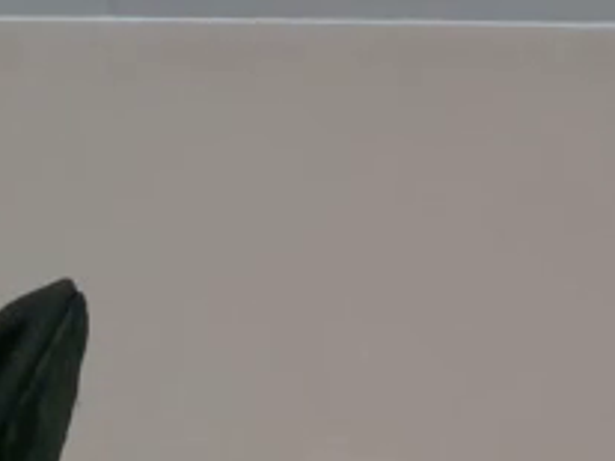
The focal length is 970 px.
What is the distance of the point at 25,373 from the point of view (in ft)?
0.339

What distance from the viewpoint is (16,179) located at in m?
0.571

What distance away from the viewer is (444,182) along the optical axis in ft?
1.811

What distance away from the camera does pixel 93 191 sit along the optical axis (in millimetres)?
559

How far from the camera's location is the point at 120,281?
0.495m

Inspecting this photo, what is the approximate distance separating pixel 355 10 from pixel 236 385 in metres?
0.440

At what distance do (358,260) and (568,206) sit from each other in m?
0.125

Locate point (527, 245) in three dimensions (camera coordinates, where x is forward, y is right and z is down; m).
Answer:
(0.504, 0.116, 0.009)

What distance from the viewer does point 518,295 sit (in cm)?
47.2

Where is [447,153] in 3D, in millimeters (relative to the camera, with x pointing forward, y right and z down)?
(577, 84, -44)

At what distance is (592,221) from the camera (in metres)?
0.519

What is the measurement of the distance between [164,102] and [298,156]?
107 mm

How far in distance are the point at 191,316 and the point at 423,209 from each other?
0.144m

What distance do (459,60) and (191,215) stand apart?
0.775ft

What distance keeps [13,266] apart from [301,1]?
1.237 ft

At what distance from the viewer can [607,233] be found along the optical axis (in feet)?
1.676

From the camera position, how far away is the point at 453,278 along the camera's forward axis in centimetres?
48.4

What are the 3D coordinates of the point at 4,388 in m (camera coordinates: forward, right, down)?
(0.101, -0.031, 0.016)
